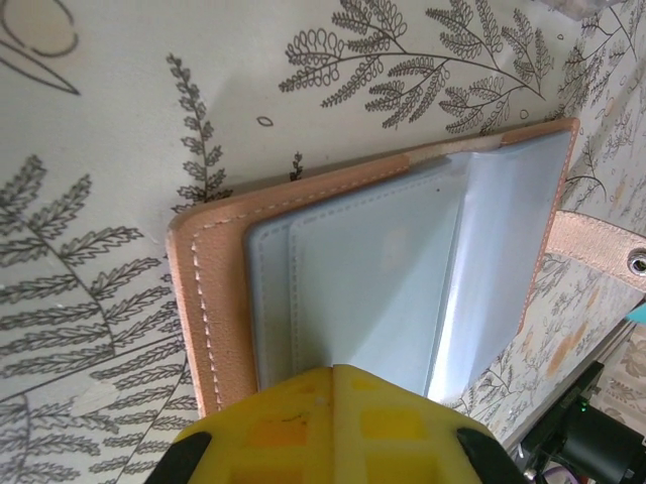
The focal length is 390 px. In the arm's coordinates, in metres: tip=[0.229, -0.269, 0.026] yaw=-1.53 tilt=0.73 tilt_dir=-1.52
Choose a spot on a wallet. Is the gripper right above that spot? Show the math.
Wallet: at (391, 266)
Spot straight below the gripper: (302, 360)
Offset right in the picture ≈ 0.021 m
Offset up in the picture ≈ 0.023 m
Picture right, in the arm's axes = (cos(yaw), sin(yaw)) = (cos(-1.53), sin(-1.53)) = (0.041, -0.999)
Picture up, in the arm's axes = (-sin(yaw), cos(yaw)) = (0.999, 0.041)
Move = offset right × picture right + offset up × picture up = 0.021 × (0.041, -0.999) + 0.023 × (0.999, 0.041) = (0.024, -0.020) m
Goal = tip + move = (0.229, -0.269) + (0.024, -0.020) = (0.253, -0.289) m
Length of the move = √(0.024² + (-0.020)²) = 0.031 m
Lined up (within 0.02 m)? 0.031 ≥ 0.02, so no
